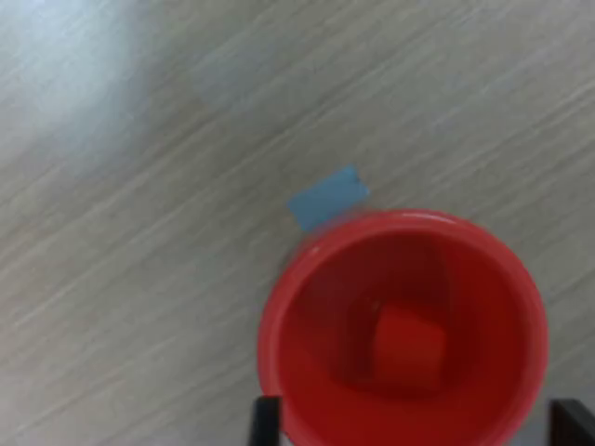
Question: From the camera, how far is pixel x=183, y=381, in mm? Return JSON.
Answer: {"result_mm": 262}

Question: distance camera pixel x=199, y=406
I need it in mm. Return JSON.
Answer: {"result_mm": 265}

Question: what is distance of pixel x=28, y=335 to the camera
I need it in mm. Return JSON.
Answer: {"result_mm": 255}

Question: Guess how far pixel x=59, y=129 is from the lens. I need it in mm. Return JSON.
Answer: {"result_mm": 242}

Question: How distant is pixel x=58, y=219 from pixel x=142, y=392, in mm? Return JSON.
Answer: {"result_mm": 87}

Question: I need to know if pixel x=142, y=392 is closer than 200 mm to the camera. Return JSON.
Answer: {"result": false}

